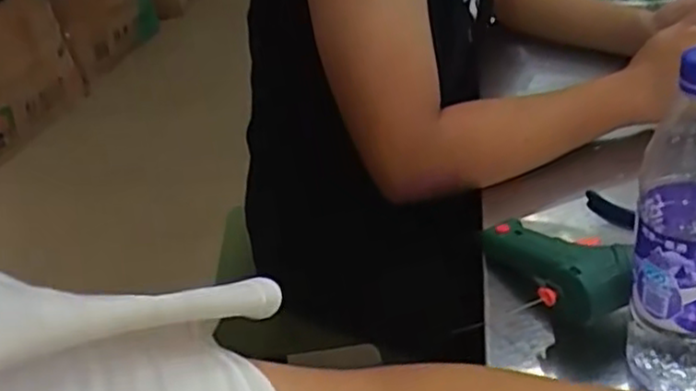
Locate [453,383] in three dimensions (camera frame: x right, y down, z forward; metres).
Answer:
(0.049, 0.086, 0.324)

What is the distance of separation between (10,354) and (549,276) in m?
0.400

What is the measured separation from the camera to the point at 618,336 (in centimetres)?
50.2

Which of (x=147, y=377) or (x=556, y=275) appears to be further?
(x=556, y=275)

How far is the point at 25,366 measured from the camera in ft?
0.614

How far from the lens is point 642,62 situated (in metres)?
0.725

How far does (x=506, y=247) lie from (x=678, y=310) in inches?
7.06

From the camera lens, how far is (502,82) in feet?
3.127

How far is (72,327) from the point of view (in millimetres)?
199

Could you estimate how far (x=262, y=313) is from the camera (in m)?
0.290

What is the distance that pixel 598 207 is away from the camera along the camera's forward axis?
0.653 m

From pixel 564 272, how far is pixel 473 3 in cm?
45.8

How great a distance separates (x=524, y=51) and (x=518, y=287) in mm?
522

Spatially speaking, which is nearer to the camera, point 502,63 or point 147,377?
point 147,377

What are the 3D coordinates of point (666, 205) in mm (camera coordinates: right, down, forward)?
(203, 6, 438)

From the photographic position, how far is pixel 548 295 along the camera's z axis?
1.632 feet

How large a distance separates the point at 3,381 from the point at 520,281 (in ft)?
1.427

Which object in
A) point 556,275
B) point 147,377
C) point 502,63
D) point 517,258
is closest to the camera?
point 147,377

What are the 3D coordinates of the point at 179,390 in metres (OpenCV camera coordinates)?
(-0.054, 0.063, 0.232)

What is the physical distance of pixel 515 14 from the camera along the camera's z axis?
1.010 metres

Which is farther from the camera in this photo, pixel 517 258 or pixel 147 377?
pixel 517 258

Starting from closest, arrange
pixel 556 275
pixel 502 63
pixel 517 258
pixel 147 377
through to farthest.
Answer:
1. pixel 147 377
2. pixel 556 275
3. pixel 517 258
4. pixel 502 63

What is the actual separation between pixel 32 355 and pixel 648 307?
14.20 inches
